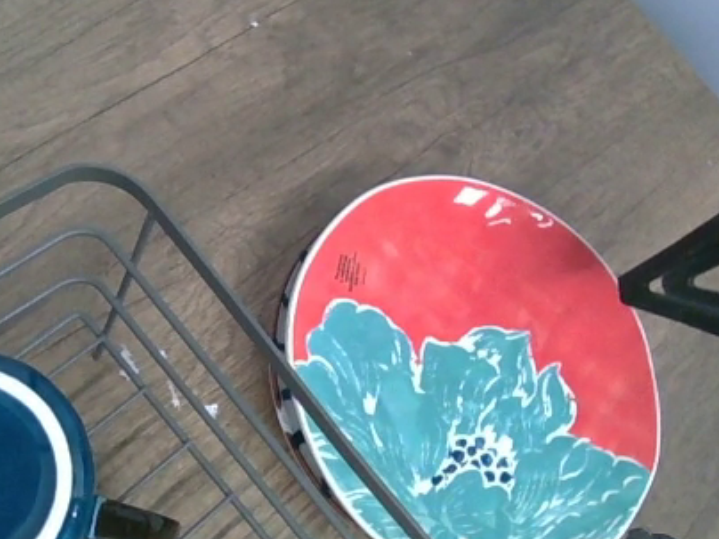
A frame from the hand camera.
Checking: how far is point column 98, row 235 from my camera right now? 25.9 cm
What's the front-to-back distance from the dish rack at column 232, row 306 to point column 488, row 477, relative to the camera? 12.0 cm
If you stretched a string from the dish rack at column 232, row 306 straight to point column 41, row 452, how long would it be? 7.6 cm
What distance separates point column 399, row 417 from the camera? 34.7 cm
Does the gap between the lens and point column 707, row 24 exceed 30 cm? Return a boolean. true
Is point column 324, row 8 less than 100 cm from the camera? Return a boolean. true
